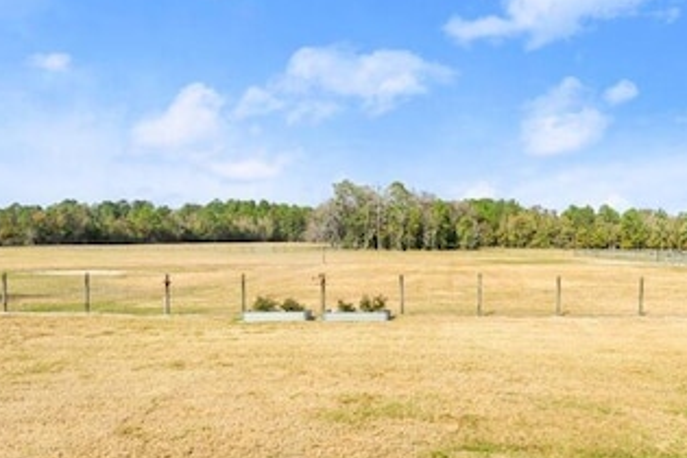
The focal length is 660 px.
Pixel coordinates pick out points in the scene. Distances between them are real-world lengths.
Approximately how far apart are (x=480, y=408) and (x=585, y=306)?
51.7 feet

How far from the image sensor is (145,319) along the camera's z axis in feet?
62.8

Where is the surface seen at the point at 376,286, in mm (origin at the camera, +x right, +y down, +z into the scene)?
(1822, 3061, 34204)

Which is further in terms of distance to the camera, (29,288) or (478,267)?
(478,267)

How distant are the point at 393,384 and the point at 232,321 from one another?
9.20 m

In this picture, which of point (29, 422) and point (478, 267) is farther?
point (478, 267)

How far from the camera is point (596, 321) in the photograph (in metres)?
18.1

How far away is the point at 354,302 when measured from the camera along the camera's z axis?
2557 cm

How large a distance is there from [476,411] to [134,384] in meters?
5.42

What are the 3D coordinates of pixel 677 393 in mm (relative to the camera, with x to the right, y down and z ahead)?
(5089, 2531, 9385)

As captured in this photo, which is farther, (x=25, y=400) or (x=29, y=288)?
(x=29, y=288)

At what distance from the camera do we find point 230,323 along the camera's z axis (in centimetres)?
1831

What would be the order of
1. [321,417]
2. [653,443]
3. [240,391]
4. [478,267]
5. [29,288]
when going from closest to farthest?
[653,443] → [321,417] → [240,391] → [29,288] → [478,267]

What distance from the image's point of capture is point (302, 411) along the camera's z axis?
889cm

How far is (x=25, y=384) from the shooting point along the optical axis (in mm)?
11043

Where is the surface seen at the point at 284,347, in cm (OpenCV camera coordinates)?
(-117, 253, 1416)

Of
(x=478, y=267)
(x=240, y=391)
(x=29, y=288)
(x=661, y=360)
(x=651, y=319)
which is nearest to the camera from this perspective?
(x=240, y=391)

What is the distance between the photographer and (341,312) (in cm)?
1876

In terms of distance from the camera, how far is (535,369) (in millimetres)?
11402

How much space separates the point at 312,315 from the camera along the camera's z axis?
61.9ft

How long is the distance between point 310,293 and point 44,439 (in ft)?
71.5

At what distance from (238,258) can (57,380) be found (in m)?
62.0

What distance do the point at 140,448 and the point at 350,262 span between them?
5617cm
